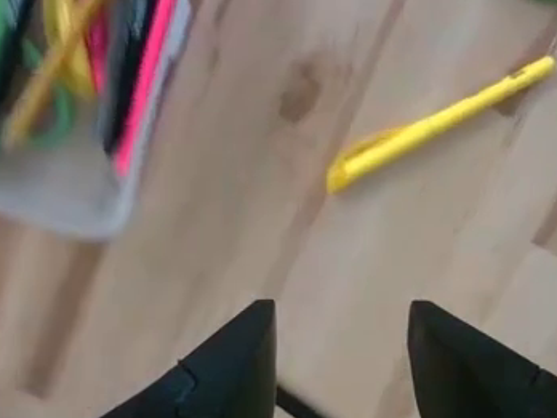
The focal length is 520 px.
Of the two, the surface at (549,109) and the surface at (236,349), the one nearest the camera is the surface at (236,349).
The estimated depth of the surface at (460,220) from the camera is 292mm.
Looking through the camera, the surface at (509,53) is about 277mm away.
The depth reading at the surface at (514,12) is 274mm.
